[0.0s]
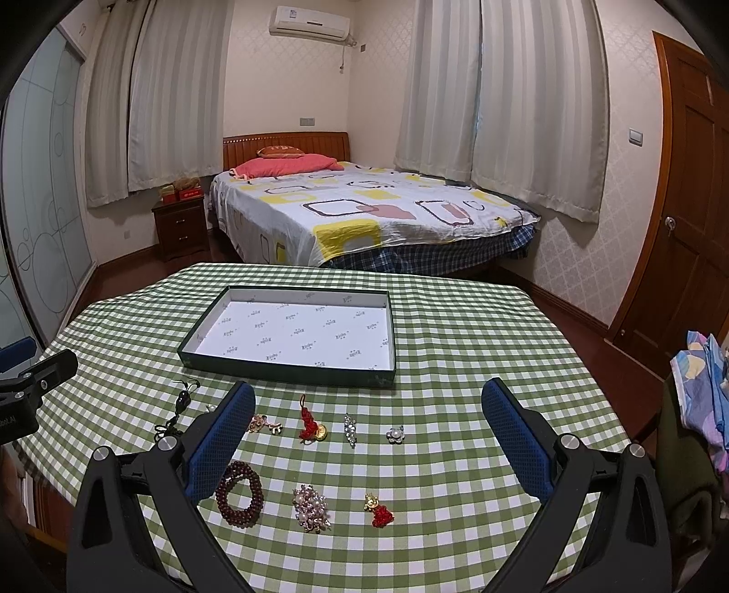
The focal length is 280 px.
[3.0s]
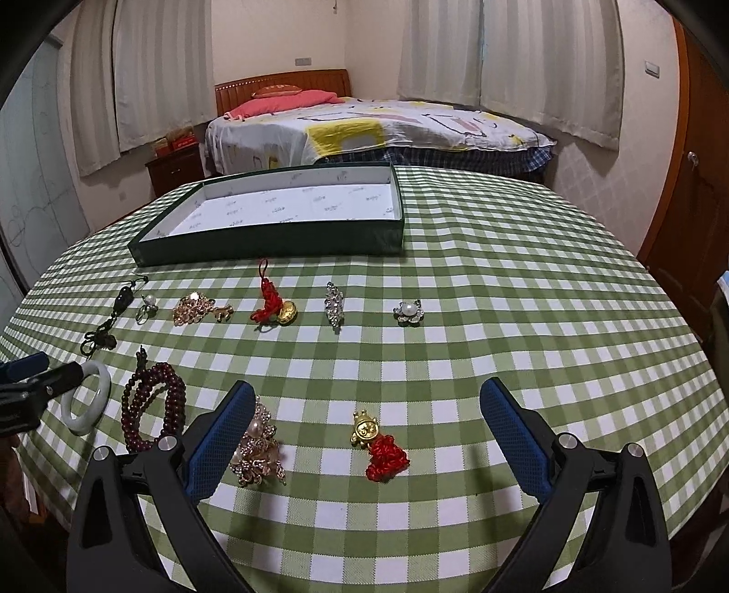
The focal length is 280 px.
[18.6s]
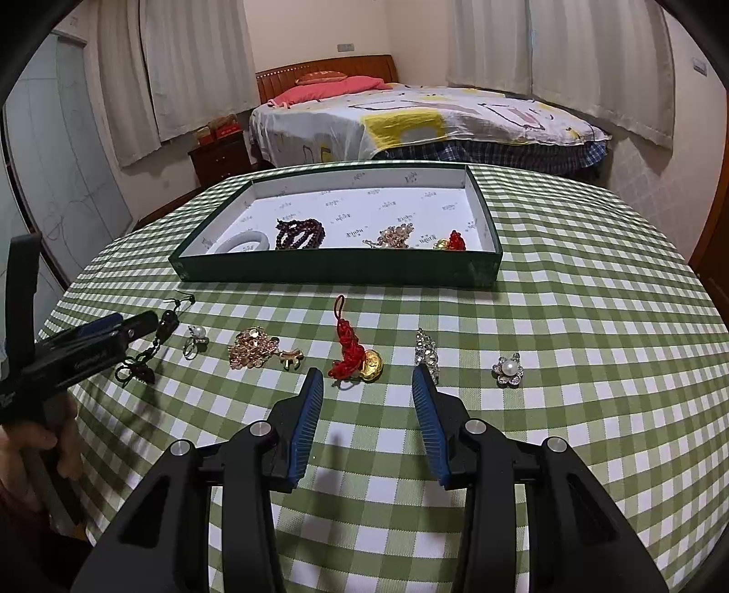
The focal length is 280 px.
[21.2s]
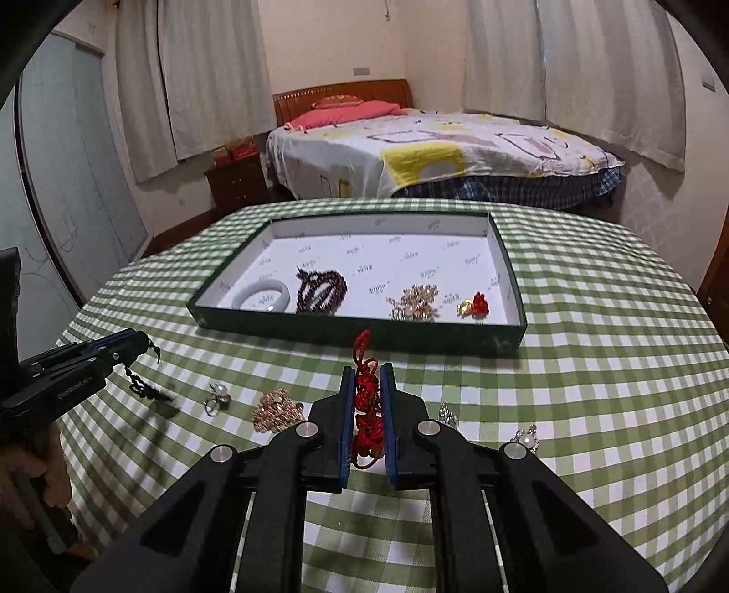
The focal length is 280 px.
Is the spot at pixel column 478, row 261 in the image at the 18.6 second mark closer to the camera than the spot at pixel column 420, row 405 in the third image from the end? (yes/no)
no

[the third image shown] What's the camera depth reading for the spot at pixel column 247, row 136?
1.939 meters

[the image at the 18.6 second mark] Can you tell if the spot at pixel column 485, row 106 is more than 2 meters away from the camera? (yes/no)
no

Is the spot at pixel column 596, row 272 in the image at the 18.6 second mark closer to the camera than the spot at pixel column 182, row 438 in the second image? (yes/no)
no

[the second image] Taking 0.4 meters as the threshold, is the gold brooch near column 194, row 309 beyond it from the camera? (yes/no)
no

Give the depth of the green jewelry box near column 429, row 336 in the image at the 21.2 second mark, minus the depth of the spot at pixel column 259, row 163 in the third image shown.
-1.907 meters

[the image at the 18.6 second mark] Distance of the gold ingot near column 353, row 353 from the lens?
0.173 meters

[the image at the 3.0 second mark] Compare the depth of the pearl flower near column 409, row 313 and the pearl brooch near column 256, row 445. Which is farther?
the pearl flower

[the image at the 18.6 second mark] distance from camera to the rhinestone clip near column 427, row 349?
0.178 meters

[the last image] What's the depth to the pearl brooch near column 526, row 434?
0.151 meters

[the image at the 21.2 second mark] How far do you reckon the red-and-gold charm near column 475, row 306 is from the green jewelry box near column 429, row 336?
0.064 meters

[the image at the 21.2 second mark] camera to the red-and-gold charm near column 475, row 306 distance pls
0.240 meters

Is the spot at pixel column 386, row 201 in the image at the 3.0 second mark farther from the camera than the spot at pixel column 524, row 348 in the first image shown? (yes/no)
no

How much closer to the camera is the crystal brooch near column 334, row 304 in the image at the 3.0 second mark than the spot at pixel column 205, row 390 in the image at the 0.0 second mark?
0.140 meters

